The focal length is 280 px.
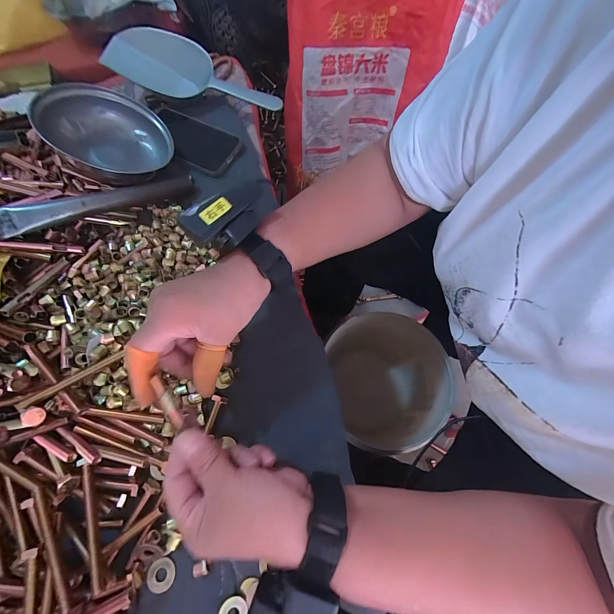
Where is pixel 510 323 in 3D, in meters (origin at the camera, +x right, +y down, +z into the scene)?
(0.174, 0.014, 0.235)

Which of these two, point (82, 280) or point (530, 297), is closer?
point (530, 297)

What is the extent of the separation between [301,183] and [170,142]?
14.10 inches

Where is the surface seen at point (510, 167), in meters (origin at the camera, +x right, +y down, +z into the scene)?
(0.148, -0.101, 0.201)

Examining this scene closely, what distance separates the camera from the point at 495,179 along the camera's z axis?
0.214 m

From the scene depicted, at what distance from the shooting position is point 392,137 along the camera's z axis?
10.64 inches

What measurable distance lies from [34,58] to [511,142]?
2.819 ft

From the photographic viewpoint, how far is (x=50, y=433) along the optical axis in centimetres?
27.7

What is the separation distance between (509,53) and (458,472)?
44.8 cm

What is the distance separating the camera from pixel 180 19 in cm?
63.9

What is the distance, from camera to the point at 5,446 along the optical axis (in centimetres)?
26.9

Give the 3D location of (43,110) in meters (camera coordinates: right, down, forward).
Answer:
(-0.329, -0.244, 0.344)

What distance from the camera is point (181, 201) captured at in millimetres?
391

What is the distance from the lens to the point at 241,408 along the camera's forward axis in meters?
0.293

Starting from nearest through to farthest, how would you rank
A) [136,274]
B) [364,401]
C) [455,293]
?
[455,293] < [136,274] < [364,401]

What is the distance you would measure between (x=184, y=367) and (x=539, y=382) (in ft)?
0.989

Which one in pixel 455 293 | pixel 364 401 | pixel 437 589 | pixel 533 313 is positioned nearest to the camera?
pixel 437 589

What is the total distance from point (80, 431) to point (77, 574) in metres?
0.117

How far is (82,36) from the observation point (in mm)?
533

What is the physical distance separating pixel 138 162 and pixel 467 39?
0.864 meters

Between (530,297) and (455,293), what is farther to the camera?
(455,293)

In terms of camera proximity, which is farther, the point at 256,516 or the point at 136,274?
the point at 136,274

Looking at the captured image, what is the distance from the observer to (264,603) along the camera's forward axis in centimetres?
17.0
